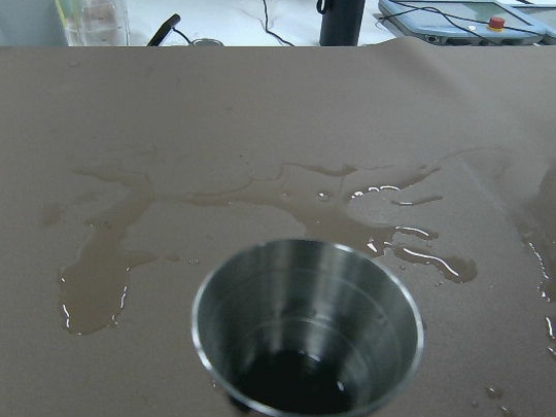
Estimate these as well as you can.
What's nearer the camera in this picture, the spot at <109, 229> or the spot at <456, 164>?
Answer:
spot at <109, 229>
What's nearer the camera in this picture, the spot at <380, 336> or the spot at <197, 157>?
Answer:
spot at <380, 336>
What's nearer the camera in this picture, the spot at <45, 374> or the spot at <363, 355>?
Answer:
spot at <363, 355>
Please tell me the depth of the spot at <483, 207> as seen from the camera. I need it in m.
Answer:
0.336
